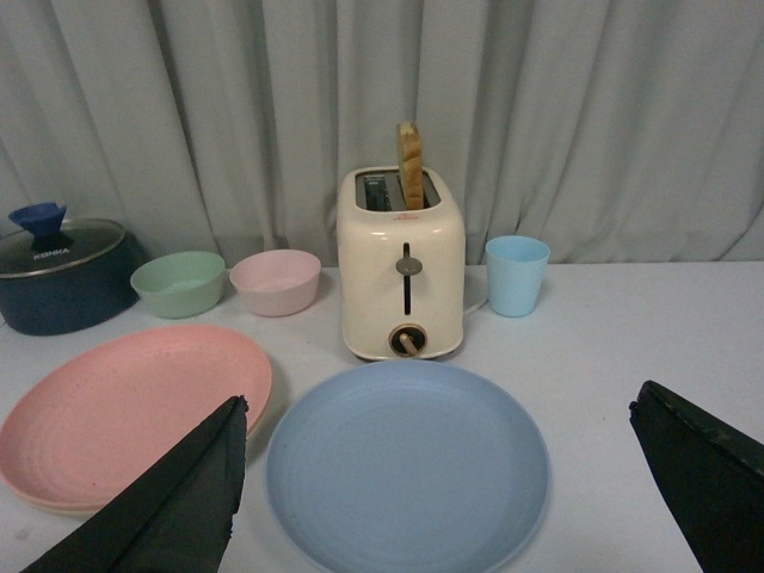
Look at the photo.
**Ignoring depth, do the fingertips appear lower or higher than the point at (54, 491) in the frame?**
higher

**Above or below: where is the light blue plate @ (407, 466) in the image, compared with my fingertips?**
below

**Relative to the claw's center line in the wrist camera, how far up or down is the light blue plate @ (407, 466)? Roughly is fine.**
26 cm down

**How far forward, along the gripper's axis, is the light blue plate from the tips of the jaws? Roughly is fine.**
20 cm

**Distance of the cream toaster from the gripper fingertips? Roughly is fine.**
35 cm

